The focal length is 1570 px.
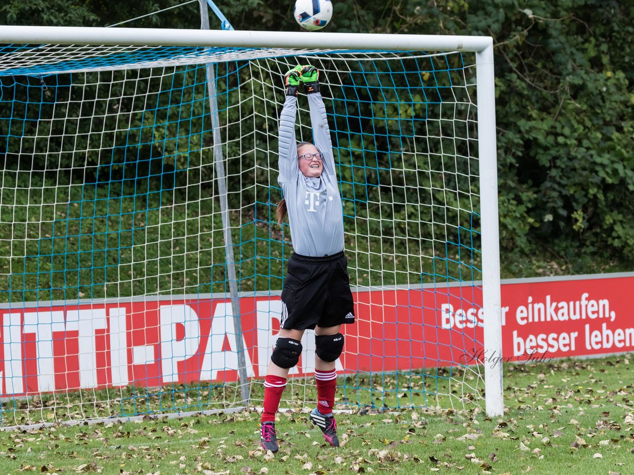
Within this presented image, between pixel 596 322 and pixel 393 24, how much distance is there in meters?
9.86

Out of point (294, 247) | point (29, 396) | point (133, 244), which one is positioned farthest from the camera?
point (133, 244)

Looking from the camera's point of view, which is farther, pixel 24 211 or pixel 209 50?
pixel 24 211

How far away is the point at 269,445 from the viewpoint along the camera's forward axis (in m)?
9.64

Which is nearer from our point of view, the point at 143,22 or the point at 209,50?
the point at 209,50

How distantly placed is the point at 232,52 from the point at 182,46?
4.50 ft

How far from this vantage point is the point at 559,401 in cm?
1391

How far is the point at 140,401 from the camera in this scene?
14.5 meters

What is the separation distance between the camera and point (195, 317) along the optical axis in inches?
618

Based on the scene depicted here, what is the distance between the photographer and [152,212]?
24.6 m

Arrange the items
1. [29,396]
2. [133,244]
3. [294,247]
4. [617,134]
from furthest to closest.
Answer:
1. [617,134]
2. [133,244]
3. [29,396]
4. [294,247]

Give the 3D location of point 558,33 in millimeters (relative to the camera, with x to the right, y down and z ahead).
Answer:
(4362, -3684, 28252)

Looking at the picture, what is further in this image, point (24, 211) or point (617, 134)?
point (617, 134)

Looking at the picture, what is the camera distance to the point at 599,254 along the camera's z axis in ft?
101

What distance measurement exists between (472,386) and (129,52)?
602 centimetres

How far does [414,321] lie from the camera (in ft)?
56.9

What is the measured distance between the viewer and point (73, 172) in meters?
25.0

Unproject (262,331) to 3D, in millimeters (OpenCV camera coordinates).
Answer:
(-564, 969, 16192)

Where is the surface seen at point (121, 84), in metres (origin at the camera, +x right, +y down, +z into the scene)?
(-2.92, -2.28, 23.43)

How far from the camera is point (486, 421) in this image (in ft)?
37.0

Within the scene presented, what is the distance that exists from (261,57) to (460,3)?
14.3 meters

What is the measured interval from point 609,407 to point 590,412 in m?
0.69

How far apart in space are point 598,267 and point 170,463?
21304mm
